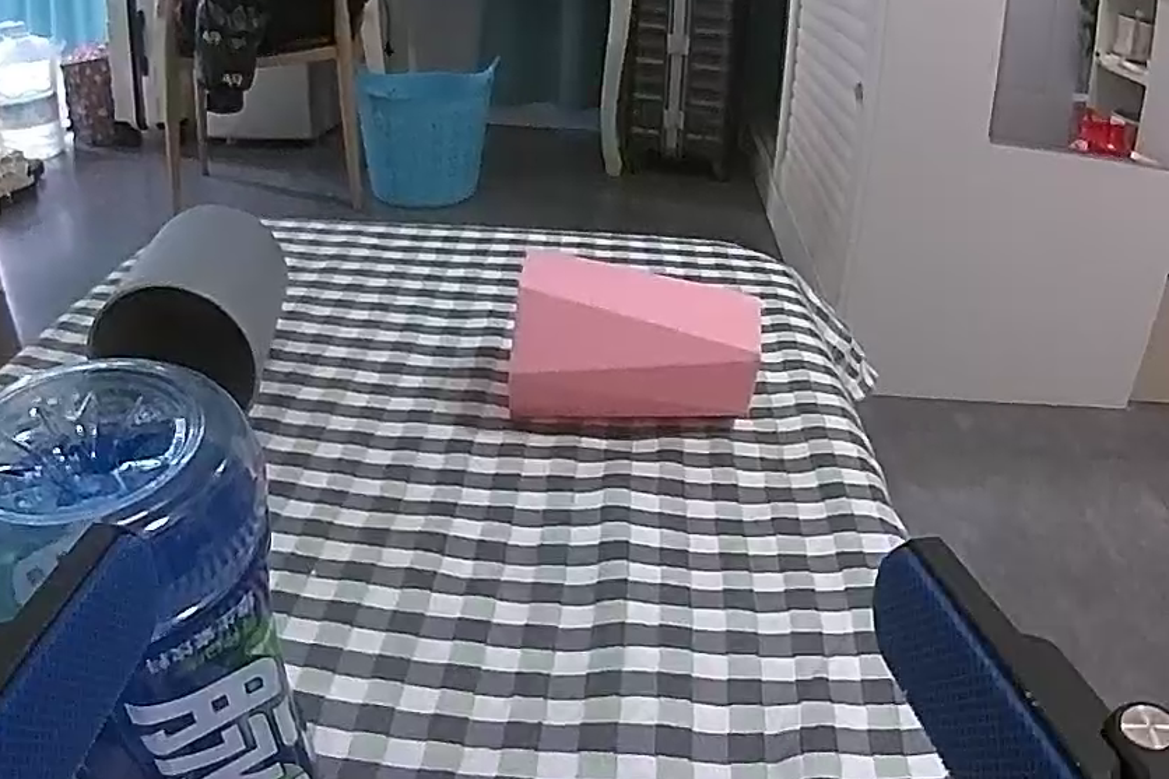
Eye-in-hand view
Give me the width of the pink box at column 632, row 341, please. No need to be exact. 0.06 meters
how big is the pink box at column 632, row 341 lengthwise
No need to be exact. 0.10 meters
Pick the farther one: the blue plastic bottle at column 206, row 653 or the pink box at column 632, row 341. the pink box
